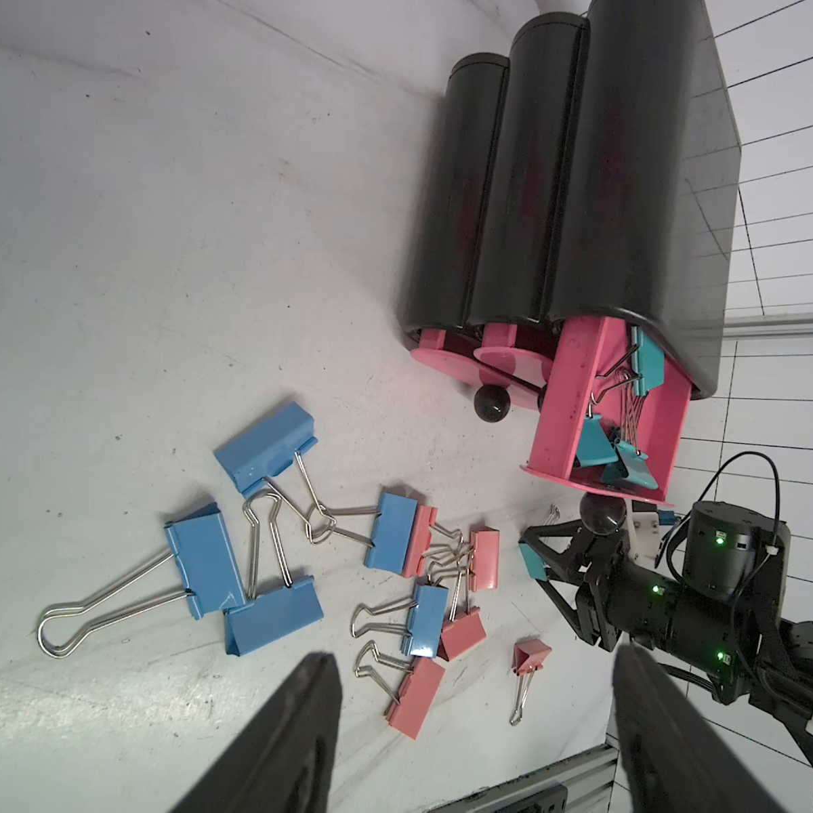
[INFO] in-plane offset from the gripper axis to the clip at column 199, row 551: left by 13.3 cm, down by 7.9 cm
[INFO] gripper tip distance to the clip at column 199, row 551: 19.3 cm
